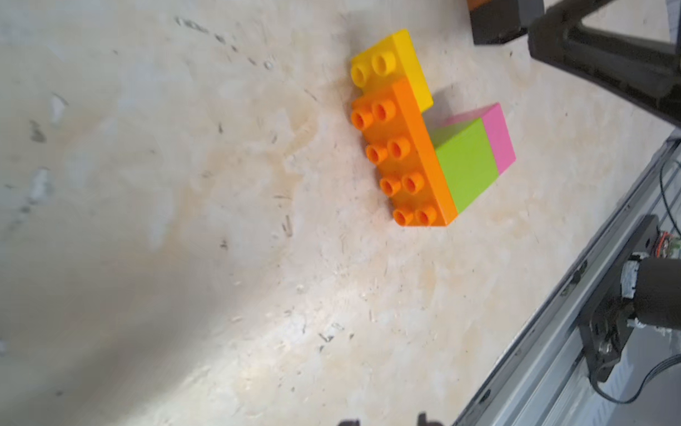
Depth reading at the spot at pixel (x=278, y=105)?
15.4 cm
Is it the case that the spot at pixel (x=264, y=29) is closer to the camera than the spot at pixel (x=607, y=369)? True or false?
true
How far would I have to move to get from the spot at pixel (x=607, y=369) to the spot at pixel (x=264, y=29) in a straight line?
37.4 cm
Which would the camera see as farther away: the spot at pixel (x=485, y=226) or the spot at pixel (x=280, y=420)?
the spot at pixel (x=485, y=226)
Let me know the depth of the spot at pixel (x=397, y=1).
19.0 cm
